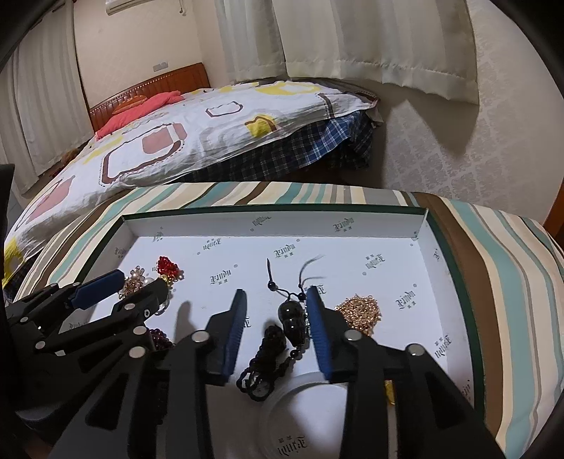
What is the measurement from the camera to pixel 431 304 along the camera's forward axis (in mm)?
128

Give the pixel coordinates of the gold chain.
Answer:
(360, 311)

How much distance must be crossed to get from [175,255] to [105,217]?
0.238 metres

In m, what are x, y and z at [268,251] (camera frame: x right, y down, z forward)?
(-0.006, 0.008, 0.189)

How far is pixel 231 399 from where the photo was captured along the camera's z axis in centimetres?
10.7

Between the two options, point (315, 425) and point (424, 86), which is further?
point (424, 86)

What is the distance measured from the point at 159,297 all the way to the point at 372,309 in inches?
5.82

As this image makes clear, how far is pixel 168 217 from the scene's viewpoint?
0.206 metres

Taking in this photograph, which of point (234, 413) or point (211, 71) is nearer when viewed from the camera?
point (234, 413)

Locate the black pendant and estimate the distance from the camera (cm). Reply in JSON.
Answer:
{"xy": [291, 318], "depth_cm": 13.4}

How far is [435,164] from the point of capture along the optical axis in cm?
54.7

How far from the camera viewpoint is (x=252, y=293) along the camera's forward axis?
162mm

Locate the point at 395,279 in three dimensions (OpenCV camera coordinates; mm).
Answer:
(95, 29, 150)

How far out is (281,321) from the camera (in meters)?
0.137

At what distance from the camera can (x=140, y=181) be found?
0.422 meters

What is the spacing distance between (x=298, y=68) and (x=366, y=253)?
0.969 metres

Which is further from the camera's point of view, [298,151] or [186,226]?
[298,151]

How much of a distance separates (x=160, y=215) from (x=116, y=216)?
0.176 m

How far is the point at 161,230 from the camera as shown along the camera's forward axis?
22.0 centimetres
